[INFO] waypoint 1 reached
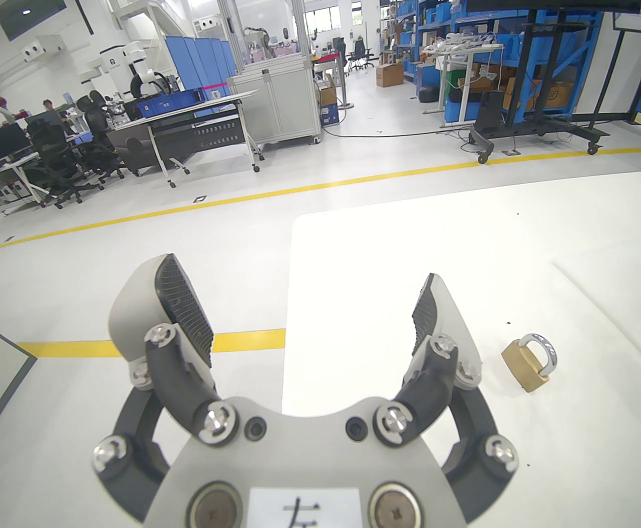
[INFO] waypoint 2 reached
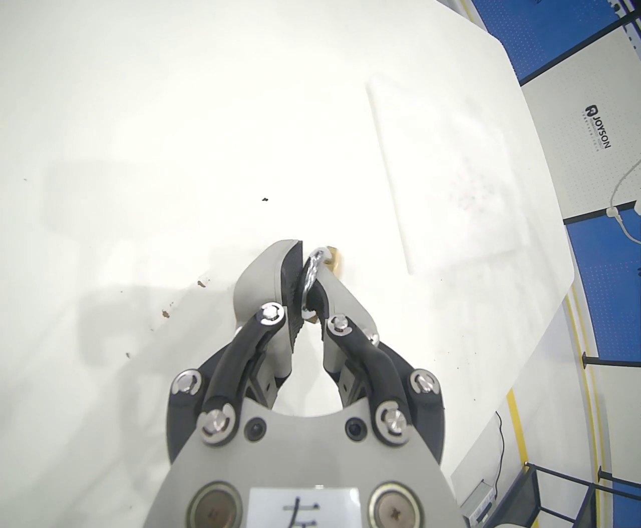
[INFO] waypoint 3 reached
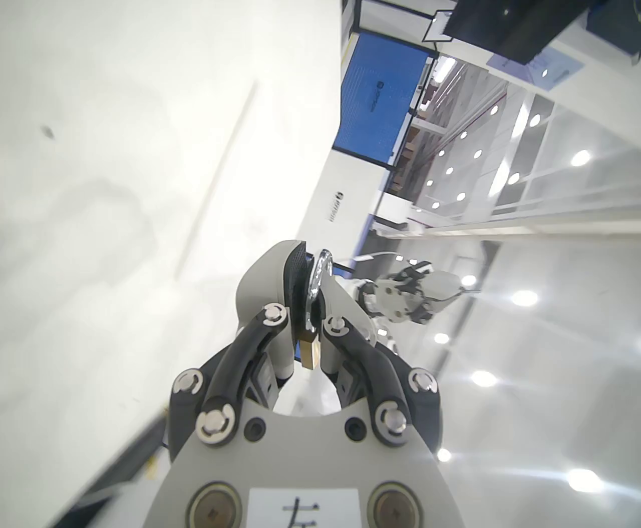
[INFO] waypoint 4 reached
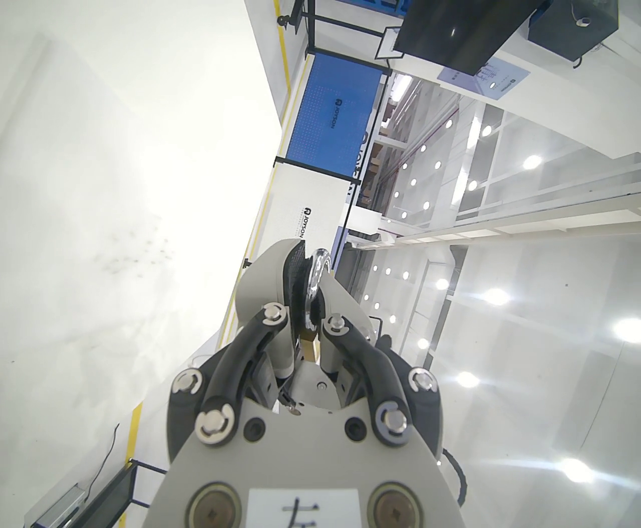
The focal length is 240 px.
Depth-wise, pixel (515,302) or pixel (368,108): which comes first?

pixel (368,108)

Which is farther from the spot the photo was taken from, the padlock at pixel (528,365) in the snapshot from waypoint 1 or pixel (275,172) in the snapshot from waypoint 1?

pixel (275,172) in the snapshot from waypoint 1

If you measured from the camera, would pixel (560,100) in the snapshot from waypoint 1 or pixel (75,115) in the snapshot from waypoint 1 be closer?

pixel (560,100) in the snapshot from waypoint 1

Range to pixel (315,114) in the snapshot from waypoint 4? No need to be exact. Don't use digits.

two hundred ninety-five centimetres

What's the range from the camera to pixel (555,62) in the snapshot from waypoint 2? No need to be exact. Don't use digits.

one hundred eighty-four centimetres

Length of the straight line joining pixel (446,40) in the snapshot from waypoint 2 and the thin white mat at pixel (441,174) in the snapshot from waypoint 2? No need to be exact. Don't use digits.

twenty-six centimetres

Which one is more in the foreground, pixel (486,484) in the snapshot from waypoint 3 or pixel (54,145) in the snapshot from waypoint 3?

pixel (54,145) in the snapshot from waypoint 3

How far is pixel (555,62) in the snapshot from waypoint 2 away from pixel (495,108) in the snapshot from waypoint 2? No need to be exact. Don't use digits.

two hundred eighty-one centimetres

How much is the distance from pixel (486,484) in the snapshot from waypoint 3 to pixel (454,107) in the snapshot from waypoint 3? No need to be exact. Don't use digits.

one thousand eighty-four centimetres

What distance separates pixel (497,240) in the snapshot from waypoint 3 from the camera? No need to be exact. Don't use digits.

seven hundred eighteen centimetres

